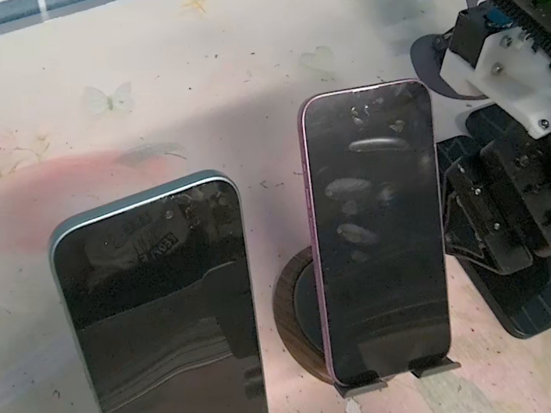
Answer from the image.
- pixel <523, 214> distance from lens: 30cm
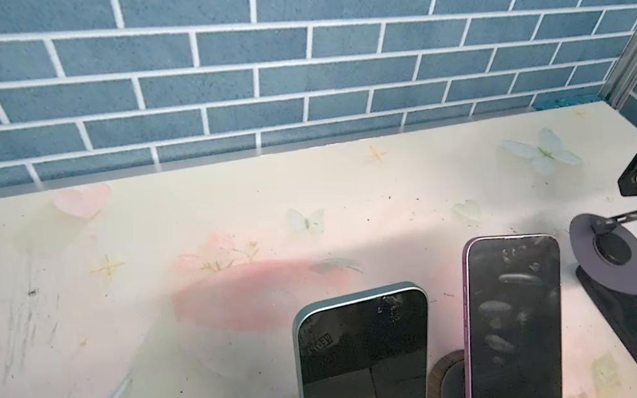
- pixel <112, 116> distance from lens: 49cm
